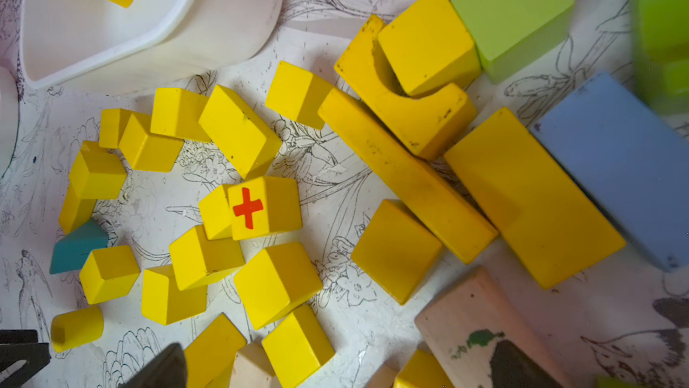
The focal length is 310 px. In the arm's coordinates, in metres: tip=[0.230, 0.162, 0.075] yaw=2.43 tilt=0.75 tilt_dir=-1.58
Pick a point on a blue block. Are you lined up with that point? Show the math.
Blue block: pixel (653, 183)
Where the gripper would land if lowered vertically: (411, 305)
Offset right in the picture: about 0.085 m
Offset up in the picture: about 0.052 m
Picture right, in the arm's axes = (cos(yaw), sin(yaw)) = (cos(2.43), sin(2.43)) = (-0.757, 0.653)
Picture up, in the arm's axes = (-sin(yaw), cos(yaw)) = (-0.653, -0.757)
Move = offset right * picture right + offset up * picture up = 0.085 * (-0.757, 0.653) + 0.052 * (-0.653, -0.757) = (-0.098, 0.016) m
New position = tip + move = (0.230, 0.162) + (-0.098, 0.016) = (0.132, 0.178) m
Distance to move = sqrt((-0.098)^2 + 0.016^2) = 0.099 m
Lined up (within 0.02 m)? 0.099 >= 0.02, so no
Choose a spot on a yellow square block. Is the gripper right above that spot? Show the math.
Yellow square block: pixel (396, 251)
Where the gripper would land if lowered vertically: (411, 305)
Offset right in the picture: about 0.003 m
Offset up in the picture: about 0.028 m
Picture right, in the arm's axes = (cos(yaw), sin(yaw)) = (cos(2.43), sin(2.43)) = (-0.757, 0.653)
Picture up, in the arm's axes = (-sin(yaw), cos(yaw)) = (-0.653, -0.757)
Move = offset right * picture right + offset up * picture up = 0.003 * (-0.757, 0.653) + 0.028 * (-0.653, -0.757) = (-0.021, -0.019) m
New position = tip + move = (0.230, 0.162) + (-0.021, -0.019) = (0.209, 0.143) m
Distance to move = sqrt((-0.021)^2 + (-0.019)^2) = 0.028 m
Lined up (within 0.02 m)? 0.028 >= 0.02, so no
